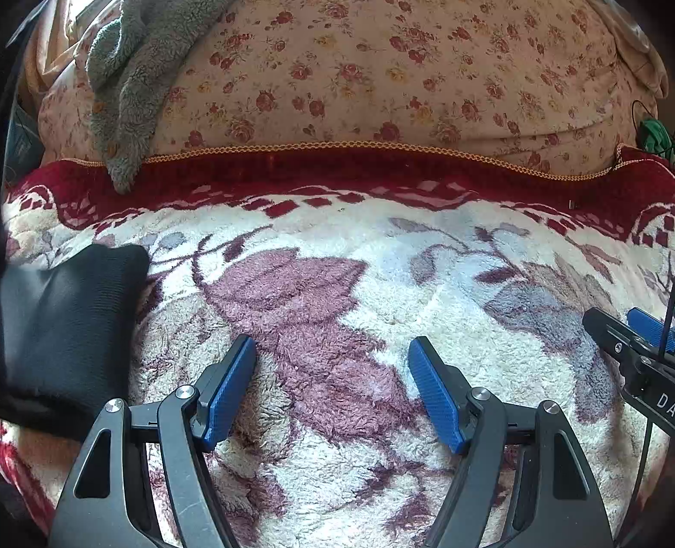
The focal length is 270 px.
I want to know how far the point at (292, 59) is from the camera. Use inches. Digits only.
10.1
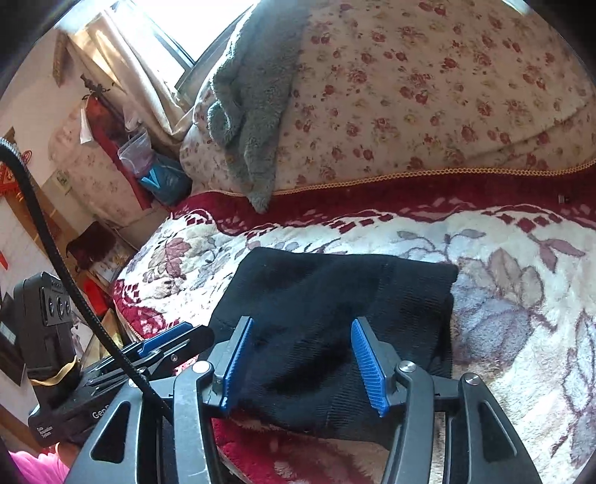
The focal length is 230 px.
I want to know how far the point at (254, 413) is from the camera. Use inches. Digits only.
5.5
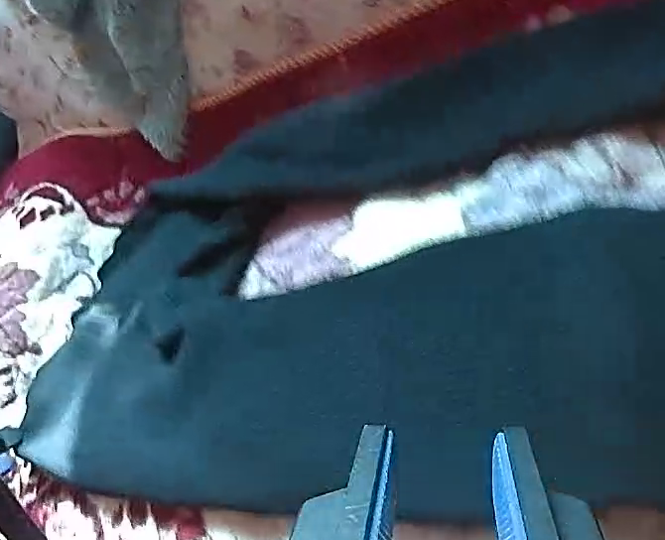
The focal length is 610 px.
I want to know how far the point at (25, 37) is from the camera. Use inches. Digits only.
31.8
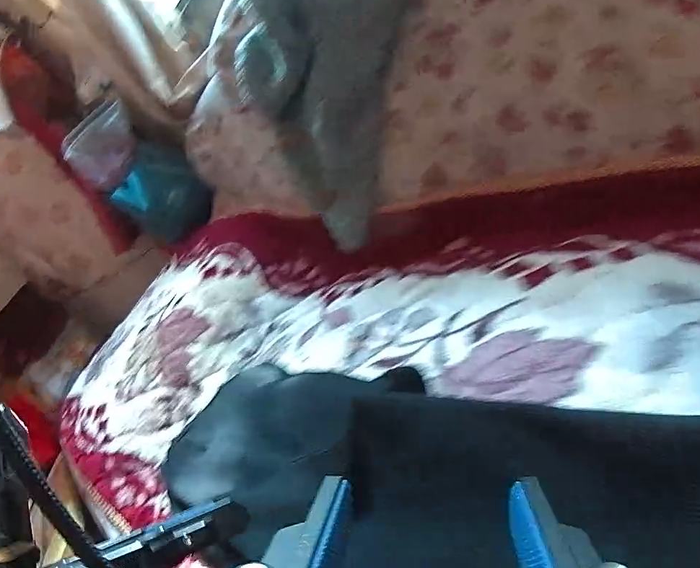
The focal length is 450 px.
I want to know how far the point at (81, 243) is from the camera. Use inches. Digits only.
55.5
